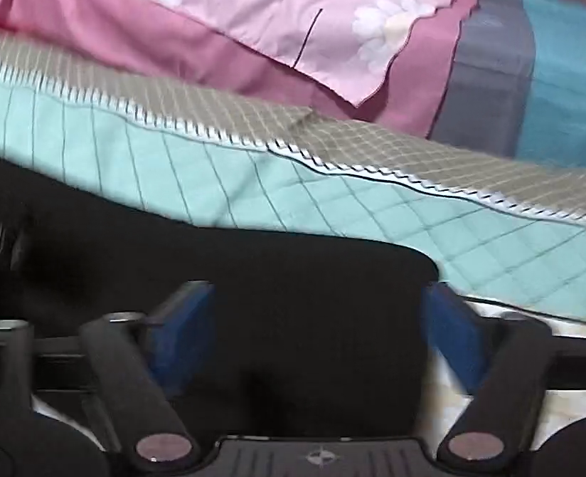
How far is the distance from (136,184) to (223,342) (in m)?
0.171

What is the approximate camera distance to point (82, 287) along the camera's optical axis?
31.4 cm

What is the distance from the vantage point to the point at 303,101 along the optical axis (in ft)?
3.036

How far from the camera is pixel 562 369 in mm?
80

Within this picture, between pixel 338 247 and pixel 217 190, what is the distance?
10.9 cm

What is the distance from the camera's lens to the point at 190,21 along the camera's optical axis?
0.907m

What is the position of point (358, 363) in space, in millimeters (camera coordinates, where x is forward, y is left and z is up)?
(274, -33, -66)

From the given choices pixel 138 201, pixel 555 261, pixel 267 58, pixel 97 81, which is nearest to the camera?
pixel 555 261

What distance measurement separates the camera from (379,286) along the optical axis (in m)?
0.312

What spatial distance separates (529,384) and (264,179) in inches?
13.28

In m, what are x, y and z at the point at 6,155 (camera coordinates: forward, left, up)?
(0.424, 0.258, 0.066)

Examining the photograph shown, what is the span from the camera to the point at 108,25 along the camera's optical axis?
965 mm

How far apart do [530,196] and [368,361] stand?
0.618 feet

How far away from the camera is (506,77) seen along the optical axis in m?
0.775

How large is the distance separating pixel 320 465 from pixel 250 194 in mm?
337

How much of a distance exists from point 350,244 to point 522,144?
2.002ft

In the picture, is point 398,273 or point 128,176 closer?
point 398,273

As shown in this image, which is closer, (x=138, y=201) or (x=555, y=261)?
(x=555, y=261)

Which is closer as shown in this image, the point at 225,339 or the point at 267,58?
the point at 225,339

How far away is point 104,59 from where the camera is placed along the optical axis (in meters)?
0.999

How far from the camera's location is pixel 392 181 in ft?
1.280

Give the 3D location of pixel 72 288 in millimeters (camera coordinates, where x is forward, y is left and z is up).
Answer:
(311, 137, -34)

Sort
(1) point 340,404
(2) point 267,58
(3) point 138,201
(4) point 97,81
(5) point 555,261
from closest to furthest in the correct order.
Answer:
1. (1) point 340,404
2. (5) point 555,261
3. (3) point 138,201
4. (4) point 97,81
5. (2) point 267,58
